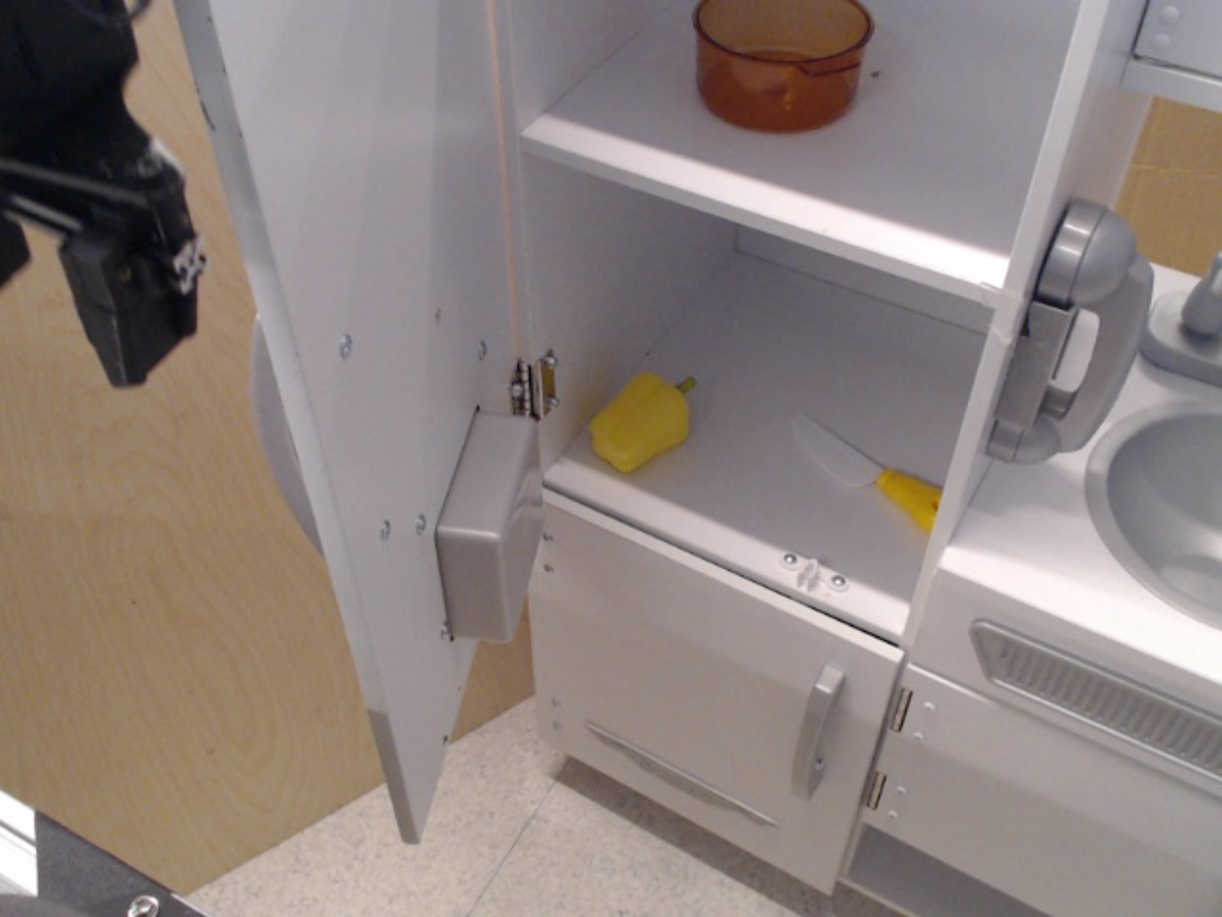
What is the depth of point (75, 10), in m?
0.247
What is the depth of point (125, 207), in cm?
24.2
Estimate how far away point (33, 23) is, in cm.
23.9
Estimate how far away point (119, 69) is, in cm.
26.4
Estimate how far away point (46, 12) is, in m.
0.241
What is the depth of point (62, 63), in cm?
25.0
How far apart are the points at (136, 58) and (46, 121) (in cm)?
2.8
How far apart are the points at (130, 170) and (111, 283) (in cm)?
2.6
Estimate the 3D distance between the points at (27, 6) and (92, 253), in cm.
5.0
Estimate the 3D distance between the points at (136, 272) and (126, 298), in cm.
0.6
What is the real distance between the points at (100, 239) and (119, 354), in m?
0.035
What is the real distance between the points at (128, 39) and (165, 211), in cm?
4.8
